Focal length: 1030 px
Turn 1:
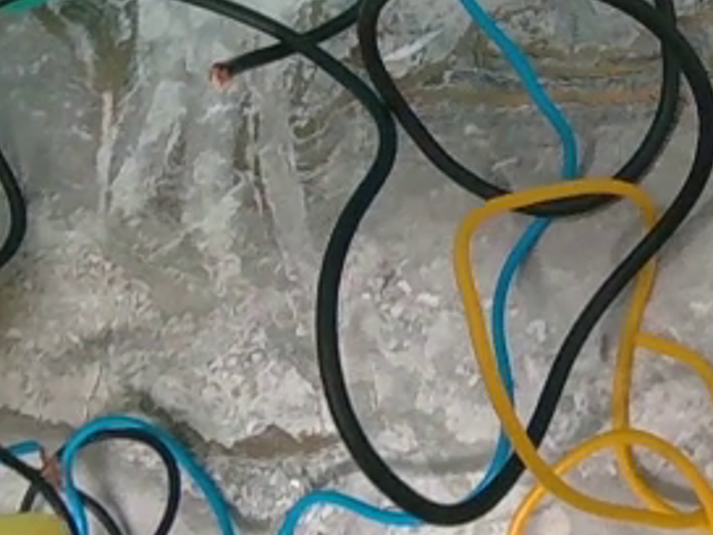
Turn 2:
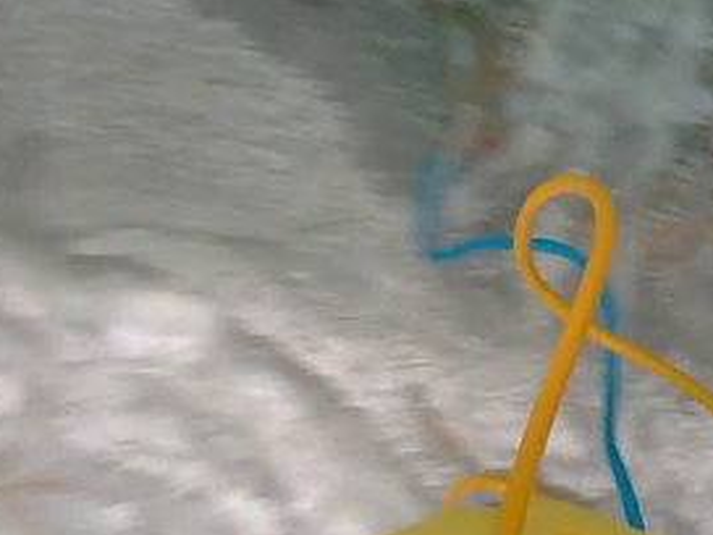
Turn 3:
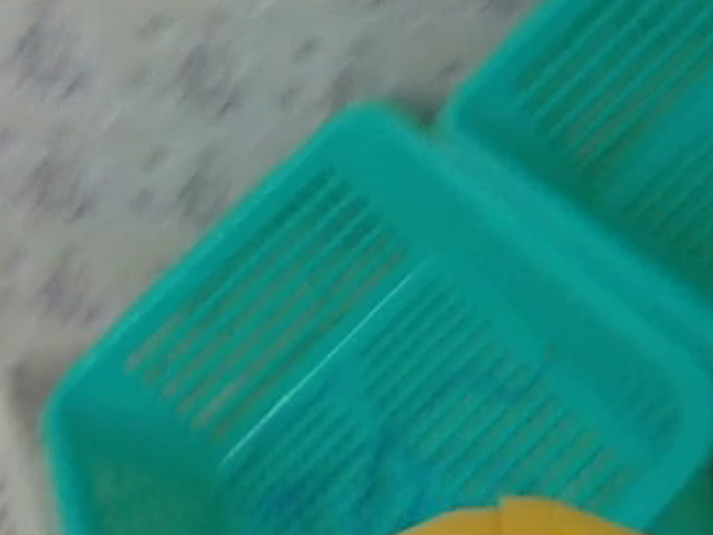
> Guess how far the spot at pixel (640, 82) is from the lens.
~55.7cm
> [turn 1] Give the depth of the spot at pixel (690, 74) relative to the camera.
~14.1cm
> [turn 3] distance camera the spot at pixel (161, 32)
~58.0cm
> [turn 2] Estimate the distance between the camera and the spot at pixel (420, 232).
~20.3cm
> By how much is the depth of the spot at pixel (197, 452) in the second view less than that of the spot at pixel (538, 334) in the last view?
32.1cm
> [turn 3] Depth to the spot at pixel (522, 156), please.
~54.7cm
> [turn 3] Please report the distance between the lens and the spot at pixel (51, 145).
~61.9cm
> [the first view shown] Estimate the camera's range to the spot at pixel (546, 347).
~15.2cm
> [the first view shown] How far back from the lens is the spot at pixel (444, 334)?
~16.0cm
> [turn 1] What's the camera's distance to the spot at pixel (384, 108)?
~16.6cm
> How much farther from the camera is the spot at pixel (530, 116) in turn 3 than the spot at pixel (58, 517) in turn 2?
32.8cm
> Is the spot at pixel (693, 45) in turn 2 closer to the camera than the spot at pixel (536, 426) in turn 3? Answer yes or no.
yes
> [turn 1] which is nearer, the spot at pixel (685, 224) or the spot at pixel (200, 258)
the spot at pixel (685, 224)
